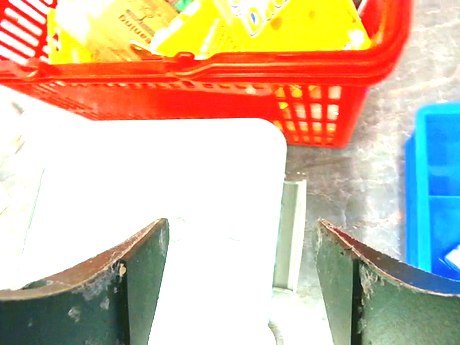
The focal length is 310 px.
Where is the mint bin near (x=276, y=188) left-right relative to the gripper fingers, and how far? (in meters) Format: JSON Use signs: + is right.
{"right_m": 0.033}
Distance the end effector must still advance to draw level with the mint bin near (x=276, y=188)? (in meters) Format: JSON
{"answer_m": 0.093}
